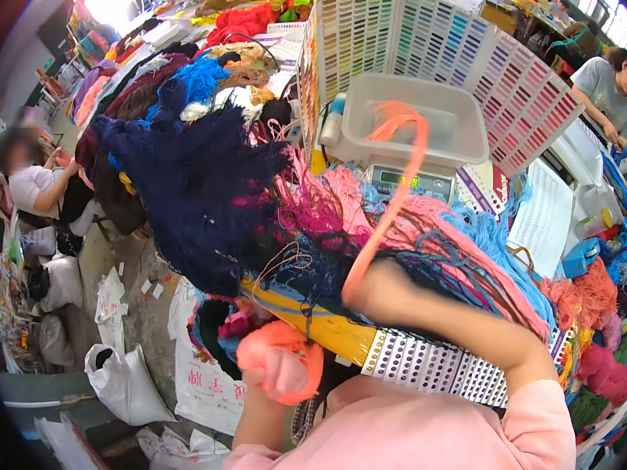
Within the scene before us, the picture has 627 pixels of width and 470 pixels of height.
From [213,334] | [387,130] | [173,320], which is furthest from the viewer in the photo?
[173,320]

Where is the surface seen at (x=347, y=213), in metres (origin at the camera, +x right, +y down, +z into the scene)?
(0.063, -0.040, 0.440)

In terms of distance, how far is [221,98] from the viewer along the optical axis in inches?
15.22

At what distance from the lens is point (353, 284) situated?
1.121 feet

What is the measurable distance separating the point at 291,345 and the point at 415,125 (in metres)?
0.485

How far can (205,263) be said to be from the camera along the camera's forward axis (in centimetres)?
41.7

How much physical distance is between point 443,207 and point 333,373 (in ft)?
1.384

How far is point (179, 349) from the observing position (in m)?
1.025

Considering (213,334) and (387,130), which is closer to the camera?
(387,130)

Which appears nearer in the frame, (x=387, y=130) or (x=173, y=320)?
(x=387, y=130)

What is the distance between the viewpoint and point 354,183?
0.453m

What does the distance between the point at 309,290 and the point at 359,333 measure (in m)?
0.127

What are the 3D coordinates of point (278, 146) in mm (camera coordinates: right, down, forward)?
(-68, -166, 427)

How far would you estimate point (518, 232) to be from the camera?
39.8 centimetres

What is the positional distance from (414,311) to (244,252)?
30.7cm

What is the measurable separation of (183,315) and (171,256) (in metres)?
0.872

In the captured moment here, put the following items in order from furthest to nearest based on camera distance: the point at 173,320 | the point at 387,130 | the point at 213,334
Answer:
the point at 173,320 > the point at 213,334 > the point at 387,130

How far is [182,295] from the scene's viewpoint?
3.620 feet

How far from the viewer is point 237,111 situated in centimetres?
38.2

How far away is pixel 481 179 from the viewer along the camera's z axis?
0.443 metres

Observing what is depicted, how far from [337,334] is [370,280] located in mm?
172

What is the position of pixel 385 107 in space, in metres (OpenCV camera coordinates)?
(0.152, -0.277, 0.456)
